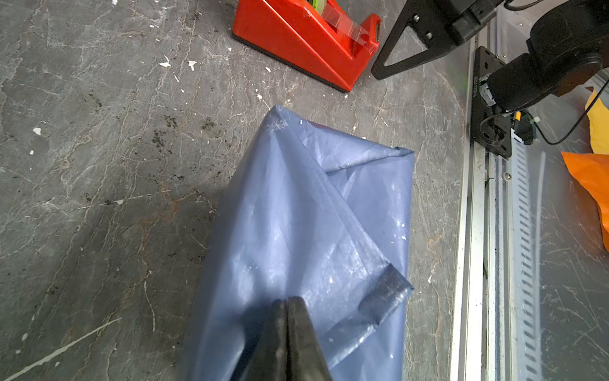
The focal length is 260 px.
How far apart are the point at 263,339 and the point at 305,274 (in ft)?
0.09

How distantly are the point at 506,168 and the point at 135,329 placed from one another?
490 millimetres

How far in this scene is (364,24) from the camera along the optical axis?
27.7cm

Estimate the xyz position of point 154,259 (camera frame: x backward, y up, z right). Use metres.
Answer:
(-0.190, -0.047, -0.112)

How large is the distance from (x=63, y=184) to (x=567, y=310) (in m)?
0.57

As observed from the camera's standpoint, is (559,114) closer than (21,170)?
No

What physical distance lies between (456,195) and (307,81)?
0.23 metres

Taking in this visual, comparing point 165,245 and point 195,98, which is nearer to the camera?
point 165,245

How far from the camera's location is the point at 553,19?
1.059ft

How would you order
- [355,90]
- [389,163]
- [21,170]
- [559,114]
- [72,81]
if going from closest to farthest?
1. [389,163]
2. [21,170]
3. [72,81]
4. [355,90]
5. [559,114]

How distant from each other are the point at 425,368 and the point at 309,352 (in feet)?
0.82

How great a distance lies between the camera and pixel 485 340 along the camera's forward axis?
0.30 meters

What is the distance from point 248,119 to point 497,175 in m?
0.36

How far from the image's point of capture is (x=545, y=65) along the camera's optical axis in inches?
13.44

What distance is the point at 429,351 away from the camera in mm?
271

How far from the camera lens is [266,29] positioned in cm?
25.1

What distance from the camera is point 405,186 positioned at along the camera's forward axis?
0.12 metres

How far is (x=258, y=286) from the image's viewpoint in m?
0.09

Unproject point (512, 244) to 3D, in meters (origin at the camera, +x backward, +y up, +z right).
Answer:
(-0.365, -0.063, 0.269)

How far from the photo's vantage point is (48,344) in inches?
6.15

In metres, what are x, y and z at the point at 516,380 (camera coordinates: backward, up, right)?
(-0.306, -0.186, 0.221)

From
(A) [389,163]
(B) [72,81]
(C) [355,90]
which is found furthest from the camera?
(C) [355,90]
